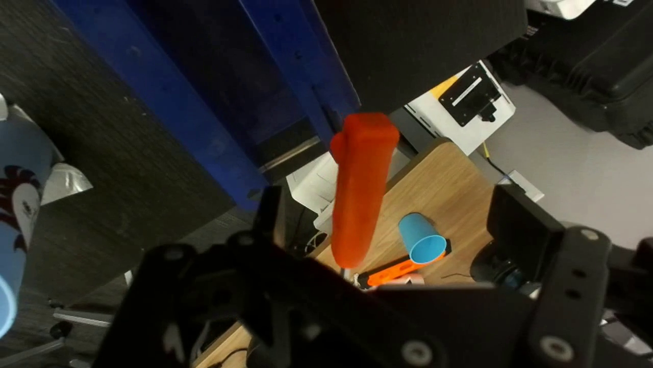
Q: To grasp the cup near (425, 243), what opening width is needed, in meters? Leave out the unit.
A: 0.072
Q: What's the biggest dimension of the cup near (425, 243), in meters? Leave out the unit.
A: 0.104
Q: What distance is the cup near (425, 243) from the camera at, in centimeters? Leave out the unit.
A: 75.4
